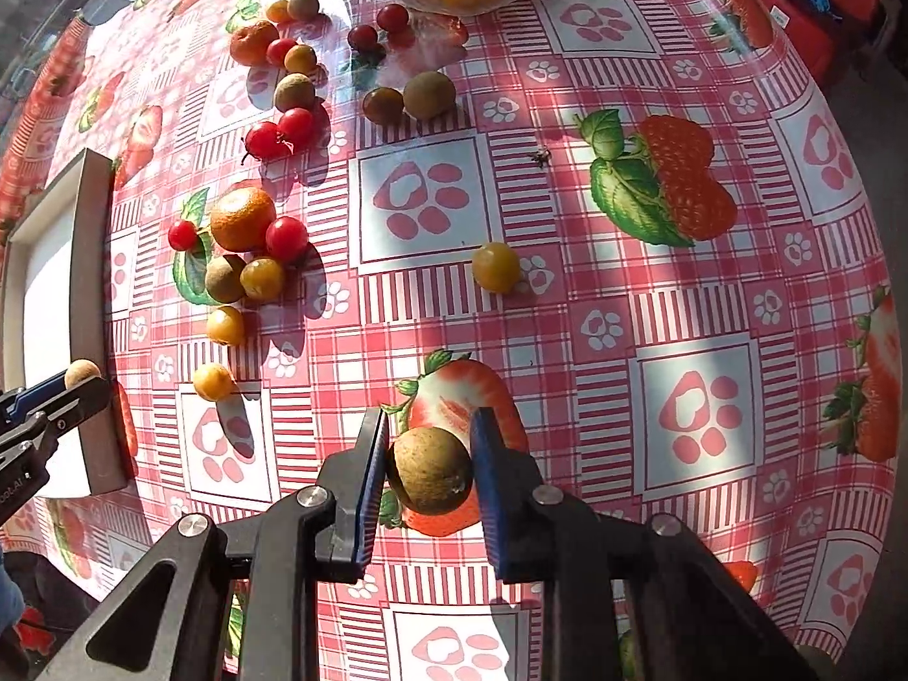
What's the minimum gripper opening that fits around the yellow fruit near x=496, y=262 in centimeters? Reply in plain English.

Something like 2.0 cm.

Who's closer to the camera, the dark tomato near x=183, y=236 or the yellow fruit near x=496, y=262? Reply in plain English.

The yellow fruit is in front.

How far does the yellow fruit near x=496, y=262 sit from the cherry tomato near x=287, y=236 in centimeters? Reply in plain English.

I get 10.2 cm.

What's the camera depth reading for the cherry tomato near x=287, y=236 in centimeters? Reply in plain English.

Depth: 18.7 cm.

